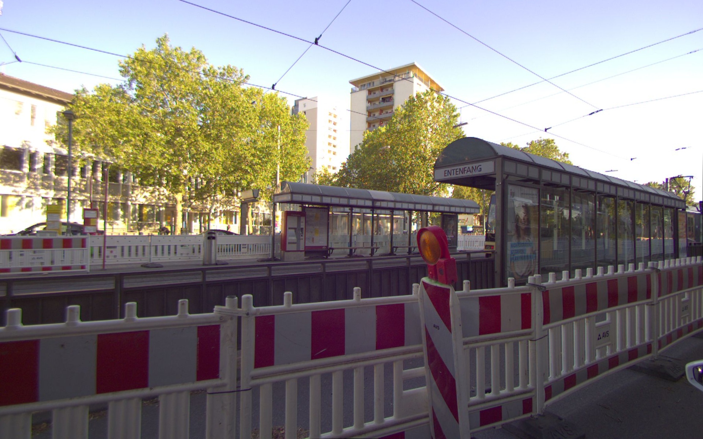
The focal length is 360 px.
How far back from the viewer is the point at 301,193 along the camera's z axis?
13752mm

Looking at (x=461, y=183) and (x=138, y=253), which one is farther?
(x=138, y=253)

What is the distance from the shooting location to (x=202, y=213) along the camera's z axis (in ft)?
158

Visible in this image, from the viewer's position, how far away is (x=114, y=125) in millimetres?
27036

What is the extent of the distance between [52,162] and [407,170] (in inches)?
1403

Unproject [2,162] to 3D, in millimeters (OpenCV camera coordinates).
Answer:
(-30109, -4889, 30882)

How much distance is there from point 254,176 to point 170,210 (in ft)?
40.5

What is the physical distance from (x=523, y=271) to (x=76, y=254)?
12601 mm

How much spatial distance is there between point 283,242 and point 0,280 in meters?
11.7

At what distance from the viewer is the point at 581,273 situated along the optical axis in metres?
3.14

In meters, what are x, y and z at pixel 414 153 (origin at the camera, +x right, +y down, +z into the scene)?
(7.12, -7.82, 42.54)

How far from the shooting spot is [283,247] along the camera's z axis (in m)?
14.4

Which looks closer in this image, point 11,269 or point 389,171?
point 11,269

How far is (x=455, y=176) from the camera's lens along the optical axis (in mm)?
7869

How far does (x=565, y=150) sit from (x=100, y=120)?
234 feet

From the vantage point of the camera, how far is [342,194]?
54.7 feet

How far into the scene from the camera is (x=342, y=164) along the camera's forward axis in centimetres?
5184

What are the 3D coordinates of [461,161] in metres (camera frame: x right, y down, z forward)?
(2.15, -1.16, 7.19)

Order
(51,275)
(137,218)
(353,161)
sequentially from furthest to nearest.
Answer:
(353,161), (137,218), (51,275)

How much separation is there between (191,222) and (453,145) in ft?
140

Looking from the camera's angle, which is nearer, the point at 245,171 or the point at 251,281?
the point at 251,281

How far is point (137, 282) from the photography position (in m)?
9.38

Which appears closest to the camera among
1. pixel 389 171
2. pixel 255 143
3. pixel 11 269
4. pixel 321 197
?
pixel 11 269
